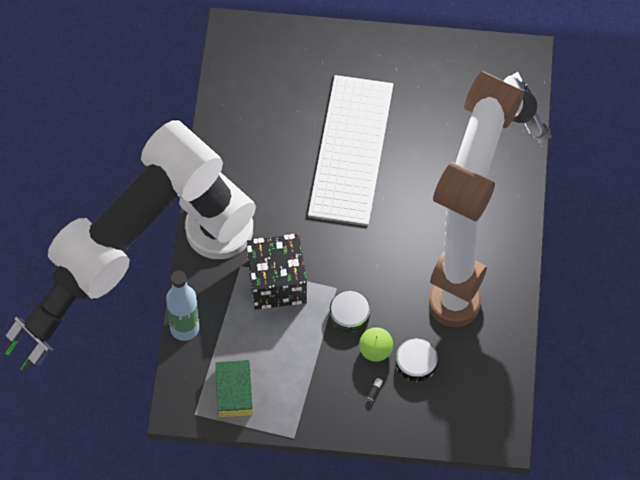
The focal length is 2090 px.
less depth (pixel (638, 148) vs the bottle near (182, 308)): bottle near (182, 308)
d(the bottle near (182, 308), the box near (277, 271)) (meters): 0.2
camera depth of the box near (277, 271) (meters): 4.3
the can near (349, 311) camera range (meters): 4.3
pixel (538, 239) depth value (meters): 4.5
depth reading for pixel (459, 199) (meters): 3.9
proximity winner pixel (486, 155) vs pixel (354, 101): pixel (486, 155)
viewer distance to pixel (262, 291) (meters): 4.3
